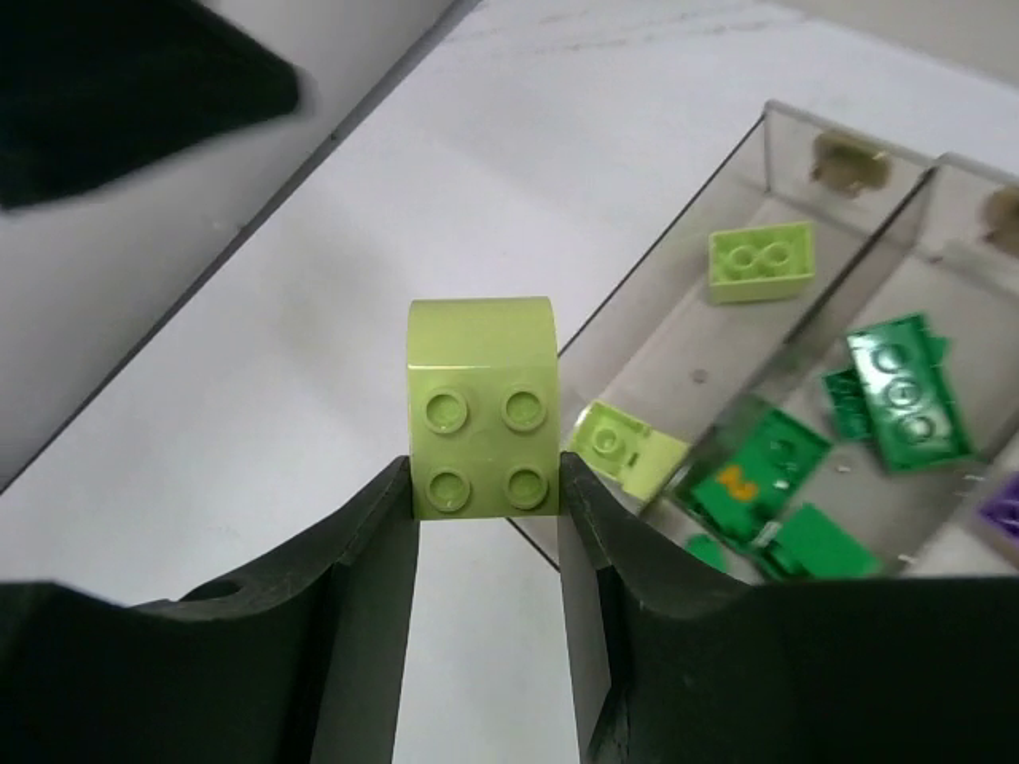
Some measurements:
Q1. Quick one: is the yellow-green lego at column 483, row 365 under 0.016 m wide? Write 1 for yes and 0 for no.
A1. 0

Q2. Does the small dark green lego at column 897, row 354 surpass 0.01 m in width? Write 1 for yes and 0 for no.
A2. 1

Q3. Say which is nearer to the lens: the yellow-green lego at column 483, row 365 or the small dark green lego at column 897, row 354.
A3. The yellow-green lego

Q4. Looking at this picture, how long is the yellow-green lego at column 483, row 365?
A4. 0.05 m

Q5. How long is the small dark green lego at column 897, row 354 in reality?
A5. 0.06 m

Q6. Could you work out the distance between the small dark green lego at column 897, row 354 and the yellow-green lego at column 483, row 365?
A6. 0.22 m

